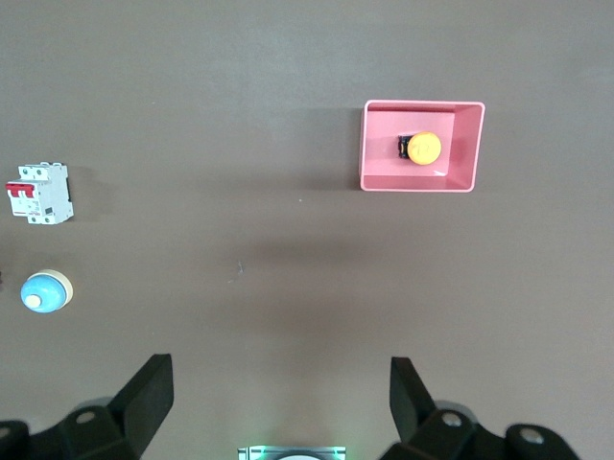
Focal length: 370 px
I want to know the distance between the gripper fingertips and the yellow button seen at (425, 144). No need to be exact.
about 35 centimeters
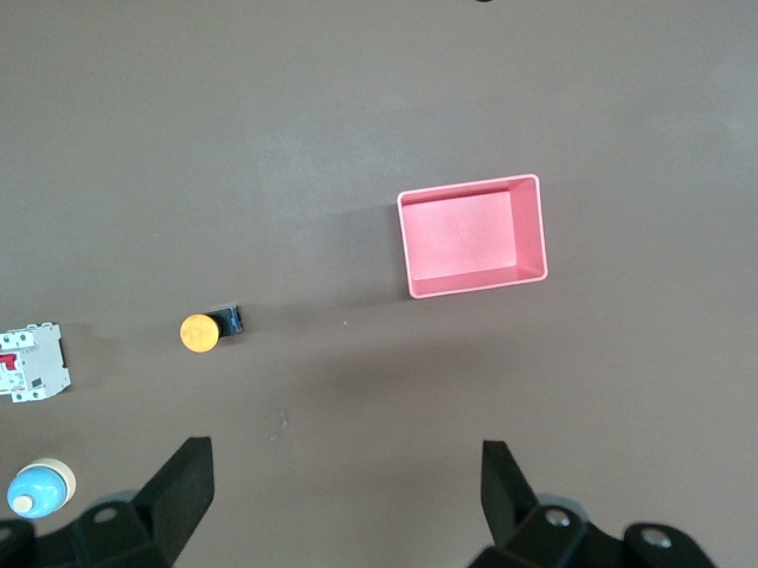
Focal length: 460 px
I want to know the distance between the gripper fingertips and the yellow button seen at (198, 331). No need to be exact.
about 34 centimeters
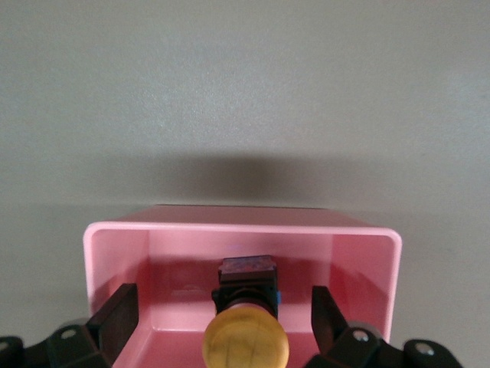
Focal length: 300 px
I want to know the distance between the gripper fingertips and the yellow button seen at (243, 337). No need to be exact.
about 4 centimeters
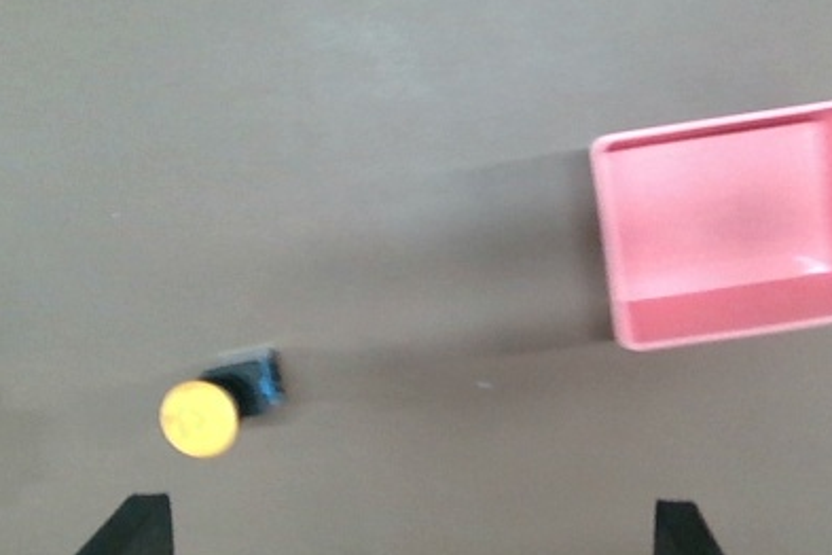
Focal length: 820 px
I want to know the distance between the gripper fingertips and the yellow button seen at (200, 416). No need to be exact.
about 28 centimeters
